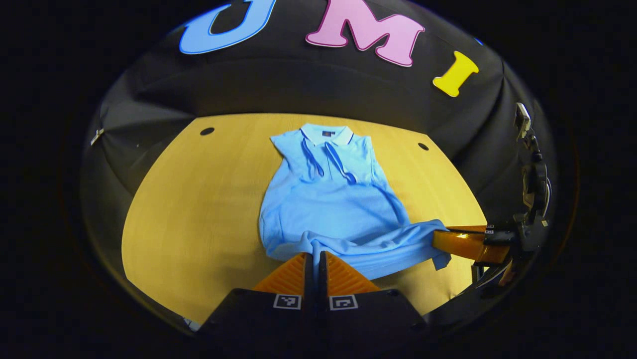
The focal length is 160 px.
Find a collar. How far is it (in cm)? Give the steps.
Location: (312, 131)
Opposite edges: (302, 133), (352, 137)
Span in the image = √((352 − 302)² + (137 − 133)²) = 50 px
Physical span ≈ 16.0 cm
Distance = focal length × physical span / span in the image = 160 × 16.0 / 50 = 51.2 cm
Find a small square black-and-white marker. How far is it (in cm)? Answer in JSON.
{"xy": [286, 302], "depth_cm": 5.8}
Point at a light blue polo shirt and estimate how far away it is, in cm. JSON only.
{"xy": [332, 208], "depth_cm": 31.1}
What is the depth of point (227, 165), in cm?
35.2
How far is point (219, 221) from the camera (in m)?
0.26
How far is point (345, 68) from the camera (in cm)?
34.5
